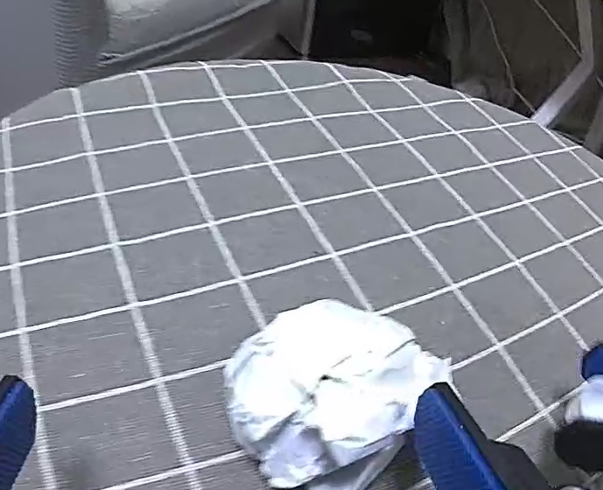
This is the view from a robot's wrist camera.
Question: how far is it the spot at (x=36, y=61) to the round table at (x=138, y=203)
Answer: Just about 68.8 centimetres.

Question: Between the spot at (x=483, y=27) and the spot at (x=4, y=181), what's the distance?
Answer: That's roughly 155.8 centimetres.

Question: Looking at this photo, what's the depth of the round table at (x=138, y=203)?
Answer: It's about 22.0 centimetres away.

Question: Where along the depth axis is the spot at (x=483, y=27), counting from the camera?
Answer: Close to 146.6 centimetres.

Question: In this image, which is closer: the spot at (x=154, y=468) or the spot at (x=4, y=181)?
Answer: I'd say the spot at (x=154, y=468).

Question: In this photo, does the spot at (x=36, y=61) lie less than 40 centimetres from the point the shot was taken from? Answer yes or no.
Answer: No.

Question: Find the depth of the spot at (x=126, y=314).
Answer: Roughly 17.9 centimetres.

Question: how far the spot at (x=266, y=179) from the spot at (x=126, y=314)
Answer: Best guess: 9.7 centimetres.

